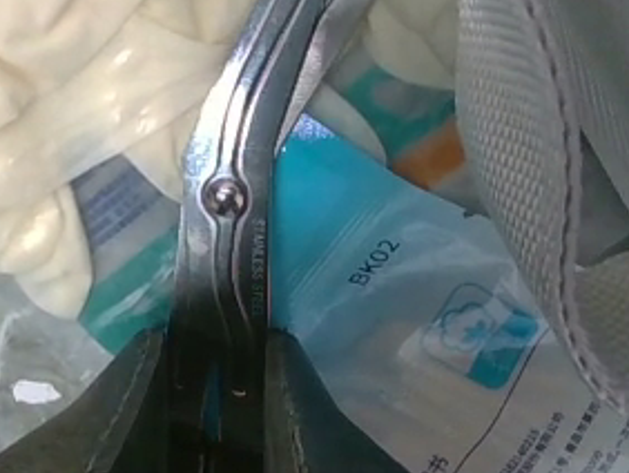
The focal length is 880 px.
For point (554, 119) versus point (286, 362), closer to the camera is point (554, 119).
The vector from point (400, 10) to point (288, 208) has a length of 3.3cm.
The distance from the camera to point (288, 208) comes out to 13.3cm.
The distance from the camera to point (538, 170) comes out to 7.5cm.
Of point (400, 10) and point (621, 445), the more remote from the camera is point (621, 445).
Along the camera's viewing axis, point (413, 317) is 14.3cm out.
